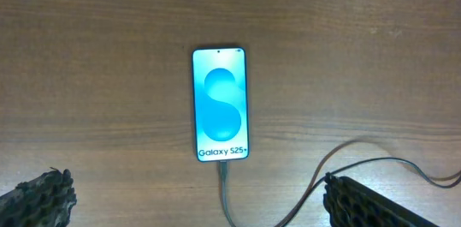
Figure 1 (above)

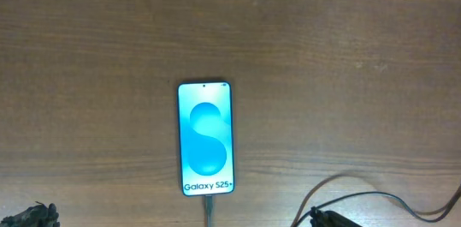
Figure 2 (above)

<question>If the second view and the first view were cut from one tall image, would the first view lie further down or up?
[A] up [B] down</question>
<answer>[B]</answer>
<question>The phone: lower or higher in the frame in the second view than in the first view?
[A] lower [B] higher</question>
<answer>[A]</answer>
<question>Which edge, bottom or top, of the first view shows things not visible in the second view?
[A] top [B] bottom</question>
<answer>[B]</answer>
